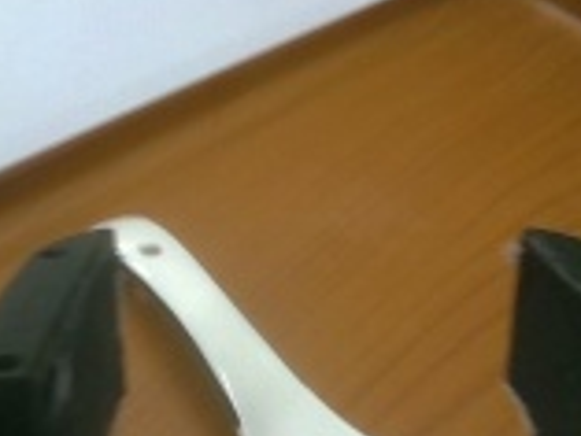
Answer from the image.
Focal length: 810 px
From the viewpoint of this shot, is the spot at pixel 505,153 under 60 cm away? Yes.
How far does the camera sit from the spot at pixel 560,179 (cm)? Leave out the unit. 27.1
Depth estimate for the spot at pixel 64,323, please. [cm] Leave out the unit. 8.3
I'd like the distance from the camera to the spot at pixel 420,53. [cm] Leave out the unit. 30.5
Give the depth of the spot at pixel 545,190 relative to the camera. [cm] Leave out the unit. 26.5
